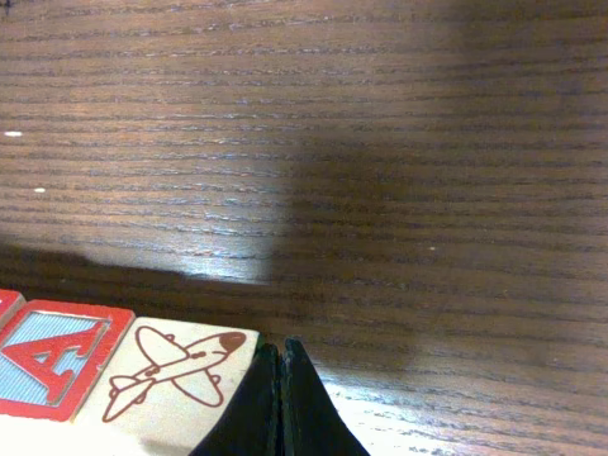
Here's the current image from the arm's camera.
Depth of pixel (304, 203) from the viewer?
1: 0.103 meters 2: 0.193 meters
1
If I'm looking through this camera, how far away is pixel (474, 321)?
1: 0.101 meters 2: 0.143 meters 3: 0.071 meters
1
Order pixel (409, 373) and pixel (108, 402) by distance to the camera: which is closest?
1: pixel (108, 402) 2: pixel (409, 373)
1
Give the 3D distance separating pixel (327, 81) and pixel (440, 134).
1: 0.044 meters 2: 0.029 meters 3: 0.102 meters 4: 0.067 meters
2
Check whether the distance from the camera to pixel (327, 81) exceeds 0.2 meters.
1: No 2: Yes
1
